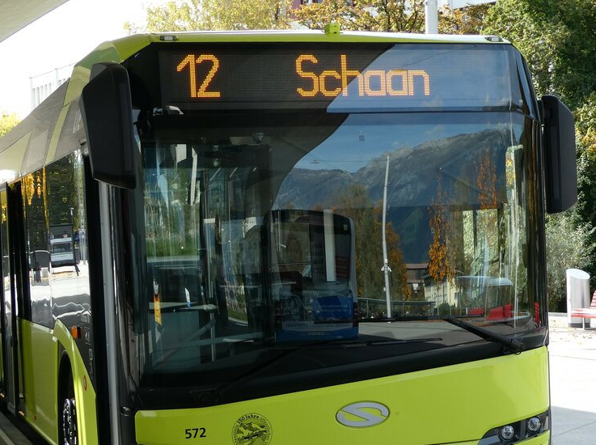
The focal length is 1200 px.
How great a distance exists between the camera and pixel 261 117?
683cm

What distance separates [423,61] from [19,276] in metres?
5.65

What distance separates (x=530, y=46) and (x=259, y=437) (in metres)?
33.8

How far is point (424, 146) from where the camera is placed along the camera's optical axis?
6.88 meters

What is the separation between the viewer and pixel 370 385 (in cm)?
676

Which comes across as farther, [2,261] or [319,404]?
[2,261]

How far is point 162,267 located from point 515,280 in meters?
2.04

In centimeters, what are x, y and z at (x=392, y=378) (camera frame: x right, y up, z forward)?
(54, -88, 678)

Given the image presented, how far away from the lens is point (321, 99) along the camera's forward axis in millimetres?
6918

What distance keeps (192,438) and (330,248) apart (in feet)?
4.23

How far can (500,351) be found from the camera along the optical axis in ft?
22.7

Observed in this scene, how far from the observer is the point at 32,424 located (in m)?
11.1

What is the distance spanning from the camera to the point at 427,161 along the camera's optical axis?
22.5 ft

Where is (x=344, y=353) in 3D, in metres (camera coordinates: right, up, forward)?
(0.26, -0.73, 6.72)

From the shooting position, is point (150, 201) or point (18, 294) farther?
point (18, 294)

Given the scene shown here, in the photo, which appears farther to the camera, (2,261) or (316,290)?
(2,261)

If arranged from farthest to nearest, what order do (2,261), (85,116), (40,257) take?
(2,261) > (40,257) > (85,116)

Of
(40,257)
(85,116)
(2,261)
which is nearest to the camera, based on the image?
(85,116)

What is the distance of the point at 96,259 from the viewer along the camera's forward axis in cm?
742

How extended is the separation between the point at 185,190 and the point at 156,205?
0.18 metres

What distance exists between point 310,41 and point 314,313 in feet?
5.23

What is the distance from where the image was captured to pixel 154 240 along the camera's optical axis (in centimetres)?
669

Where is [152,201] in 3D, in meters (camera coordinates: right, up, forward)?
(-0.80, 0.11, 6.69)
